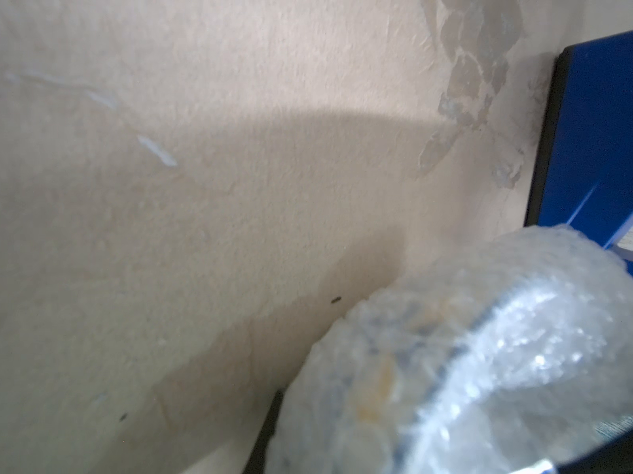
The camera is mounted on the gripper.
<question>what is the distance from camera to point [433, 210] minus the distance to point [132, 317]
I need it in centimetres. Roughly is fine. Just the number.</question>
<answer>6</answer>
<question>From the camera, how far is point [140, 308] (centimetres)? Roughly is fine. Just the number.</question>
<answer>7</answer>
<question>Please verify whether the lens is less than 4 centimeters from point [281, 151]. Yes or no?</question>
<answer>no</answer>
